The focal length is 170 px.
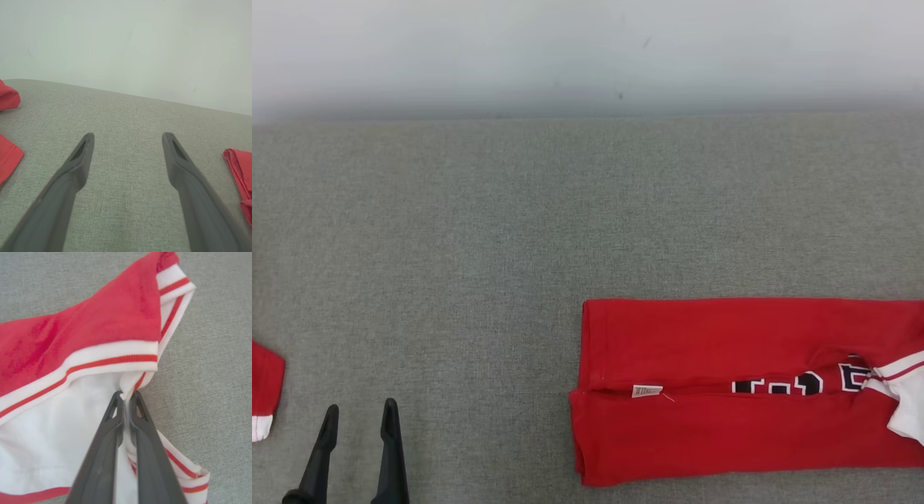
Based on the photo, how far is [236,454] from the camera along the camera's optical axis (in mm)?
158

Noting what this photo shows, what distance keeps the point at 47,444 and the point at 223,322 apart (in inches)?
8.56

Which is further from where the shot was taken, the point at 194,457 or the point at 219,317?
the point at 219,317

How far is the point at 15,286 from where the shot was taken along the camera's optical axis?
0.568ft

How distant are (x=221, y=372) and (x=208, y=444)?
2.85 inches

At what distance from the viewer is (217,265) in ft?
0.638

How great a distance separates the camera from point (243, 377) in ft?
0.555

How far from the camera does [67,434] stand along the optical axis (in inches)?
6.42

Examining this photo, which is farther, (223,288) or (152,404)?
(223,288)

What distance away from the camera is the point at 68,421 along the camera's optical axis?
0.164 m

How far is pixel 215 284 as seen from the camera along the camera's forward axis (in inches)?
7.47

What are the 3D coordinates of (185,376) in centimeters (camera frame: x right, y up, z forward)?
(5.9, 0.1, 16.7)

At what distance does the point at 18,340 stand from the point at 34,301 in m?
0.041

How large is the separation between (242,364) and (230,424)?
2.48 inches

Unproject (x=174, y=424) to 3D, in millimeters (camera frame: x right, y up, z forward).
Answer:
(47, -44, 159)

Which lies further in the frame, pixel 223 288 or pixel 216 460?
pixel 223 288

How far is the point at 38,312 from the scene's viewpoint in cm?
16.9

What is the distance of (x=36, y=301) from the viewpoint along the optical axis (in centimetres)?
17.1

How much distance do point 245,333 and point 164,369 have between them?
0.098 meters

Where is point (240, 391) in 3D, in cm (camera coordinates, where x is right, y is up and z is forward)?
(11.5, -1.3, 16.6)
